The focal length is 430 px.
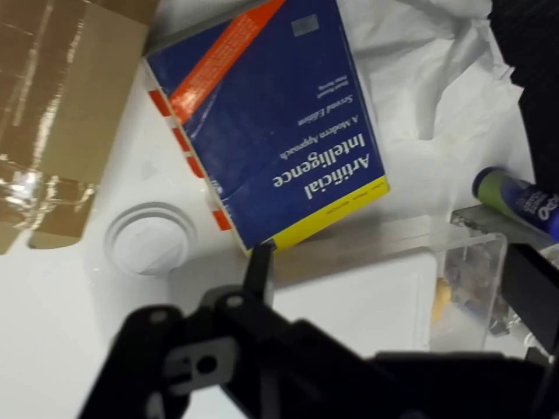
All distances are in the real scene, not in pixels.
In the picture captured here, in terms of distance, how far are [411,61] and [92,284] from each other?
0.409 meters

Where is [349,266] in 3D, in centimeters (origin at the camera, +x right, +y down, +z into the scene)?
(6.9, 5.6, 41.4)

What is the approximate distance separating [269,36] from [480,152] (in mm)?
347

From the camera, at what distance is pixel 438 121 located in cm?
47.2

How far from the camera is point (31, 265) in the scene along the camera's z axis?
0.431 metres

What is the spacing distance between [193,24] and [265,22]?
0.231 ft

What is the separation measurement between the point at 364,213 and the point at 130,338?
46.8 centimetres

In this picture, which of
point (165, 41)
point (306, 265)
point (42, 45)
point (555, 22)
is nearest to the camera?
point (42, 45)

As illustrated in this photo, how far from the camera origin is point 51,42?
326 millimetres

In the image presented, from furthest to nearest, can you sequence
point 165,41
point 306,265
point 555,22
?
point 555,22
point 306,265
point 165,41

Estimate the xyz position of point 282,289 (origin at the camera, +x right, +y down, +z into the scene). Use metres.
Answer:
(0.003, 0.073, 0.388)

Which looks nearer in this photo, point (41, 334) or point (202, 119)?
point (202, 119)

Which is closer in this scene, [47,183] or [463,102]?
[47,183]

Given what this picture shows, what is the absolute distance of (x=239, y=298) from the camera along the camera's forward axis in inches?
4.64

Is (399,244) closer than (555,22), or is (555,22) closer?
(399,244)

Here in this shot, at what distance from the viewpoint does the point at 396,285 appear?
42.3cm

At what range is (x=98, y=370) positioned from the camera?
49.5 cm

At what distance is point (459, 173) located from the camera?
0.575 meters

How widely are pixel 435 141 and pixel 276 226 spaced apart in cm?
23.9

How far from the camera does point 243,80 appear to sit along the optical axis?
397 millimetres

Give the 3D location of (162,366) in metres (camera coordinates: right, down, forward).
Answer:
(-0.025, 0.035, 0.096)

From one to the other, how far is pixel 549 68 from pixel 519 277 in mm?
1750

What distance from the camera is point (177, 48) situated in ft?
1.207
